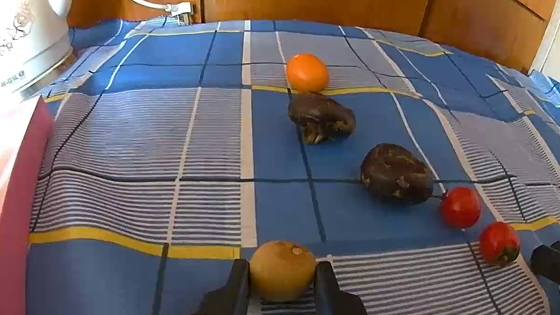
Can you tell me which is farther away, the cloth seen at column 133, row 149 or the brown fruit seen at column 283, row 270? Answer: cloth
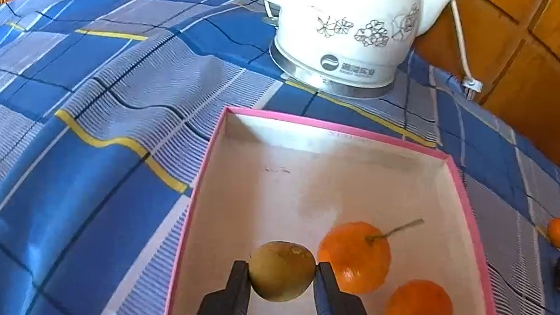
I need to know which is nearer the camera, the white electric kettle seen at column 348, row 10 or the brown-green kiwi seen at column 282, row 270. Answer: brown-green kiwi
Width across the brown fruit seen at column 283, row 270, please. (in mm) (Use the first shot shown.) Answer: 26
